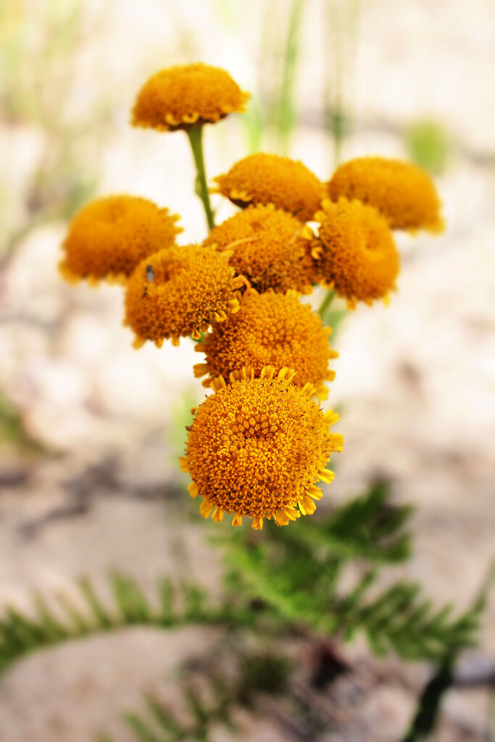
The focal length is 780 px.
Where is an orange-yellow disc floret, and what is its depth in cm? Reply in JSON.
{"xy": [259, 449], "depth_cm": 5.5}
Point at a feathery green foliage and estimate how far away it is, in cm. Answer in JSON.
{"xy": [319, 574], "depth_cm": 10.7}
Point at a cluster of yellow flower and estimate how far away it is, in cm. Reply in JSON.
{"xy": [253, 294], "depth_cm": 6.3}
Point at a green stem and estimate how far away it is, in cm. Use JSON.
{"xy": [200, 172], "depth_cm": 7.4}
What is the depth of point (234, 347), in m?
0.061
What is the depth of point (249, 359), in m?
0.061
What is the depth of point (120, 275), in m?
0.073
